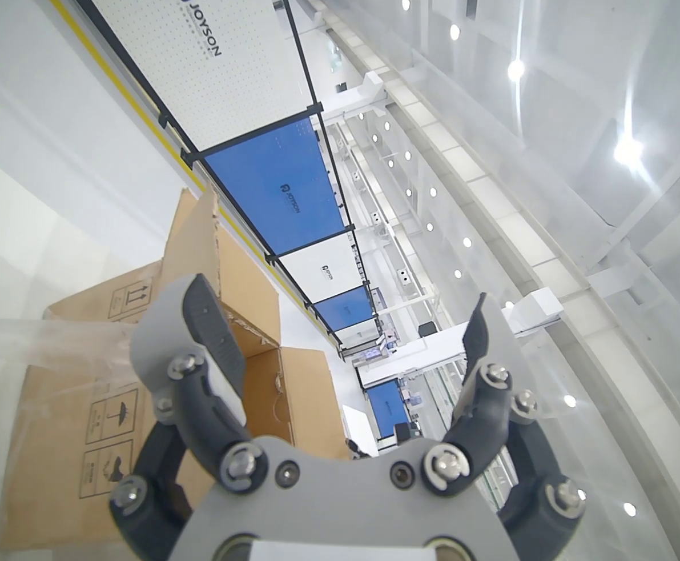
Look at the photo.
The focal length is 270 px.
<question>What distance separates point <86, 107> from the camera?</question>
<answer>Approximately 132.3 centimeters.</answer>
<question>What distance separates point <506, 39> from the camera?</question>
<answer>Approximately 567.5 centimeters.</answer>
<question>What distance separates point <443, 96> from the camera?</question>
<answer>Approximately 840.7 centimeters.</answer>
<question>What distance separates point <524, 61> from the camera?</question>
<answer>Approximately 556.2 centimeters.</answer>
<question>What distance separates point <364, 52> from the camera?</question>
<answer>Approximately 974.0 centimeters.</answer>
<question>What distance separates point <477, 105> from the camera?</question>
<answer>Approximately 743.8 centimeters.</answer>
